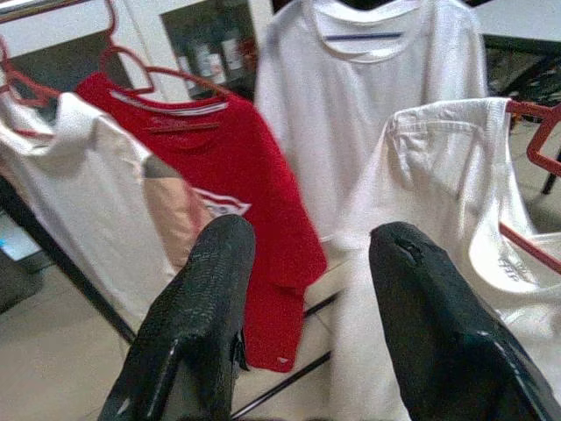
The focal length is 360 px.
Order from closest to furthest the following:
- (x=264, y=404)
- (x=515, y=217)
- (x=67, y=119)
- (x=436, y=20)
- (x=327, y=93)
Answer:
(x=515, y=217) → (x=67, y=119) → (x=436, y=20) → (x=327, y=93) → (x=264, y=404)

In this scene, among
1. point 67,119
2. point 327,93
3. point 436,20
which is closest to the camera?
point 67,119

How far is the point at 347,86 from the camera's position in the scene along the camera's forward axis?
614 millimetres

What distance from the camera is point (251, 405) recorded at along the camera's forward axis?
32.89 inches

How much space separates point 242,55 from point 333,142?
1.692ft

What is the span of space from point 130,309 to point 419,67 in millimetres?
605

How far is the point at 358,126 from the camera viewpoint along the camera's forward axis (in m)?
0.653

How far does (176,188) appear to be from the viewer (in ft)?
1.272

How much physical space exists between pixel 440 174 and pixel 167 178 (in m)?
0.276

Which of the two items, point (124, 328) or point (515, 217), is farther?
point (124, 328)

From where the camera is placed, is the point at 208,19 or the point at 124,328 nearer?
the point at 124,328

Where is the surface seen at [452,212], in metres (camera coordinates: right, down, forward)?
(0.154, 0.001, 0.322)

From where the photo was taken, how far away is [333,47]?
1.902ft

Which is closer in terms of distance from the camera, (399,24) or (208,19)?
(399,24)

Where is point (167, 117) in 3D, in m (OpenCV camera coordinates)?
(-0.141, -0.116, 0.439)

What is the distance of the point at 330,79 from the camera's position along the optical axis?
0.619 meters

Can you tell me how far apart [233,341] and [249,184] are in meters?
0.393

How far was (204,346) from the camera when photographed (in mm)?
60

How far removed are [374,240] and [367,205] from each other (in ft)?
0.979

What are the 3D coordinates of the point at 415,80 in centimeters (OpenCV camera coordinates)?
(21.5, -21.2, 57.6)

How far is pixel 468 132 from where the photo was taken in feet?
0.981

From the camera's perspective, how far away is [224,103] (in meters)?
0.412

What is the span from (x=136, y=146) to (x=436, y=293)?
37.1 cm
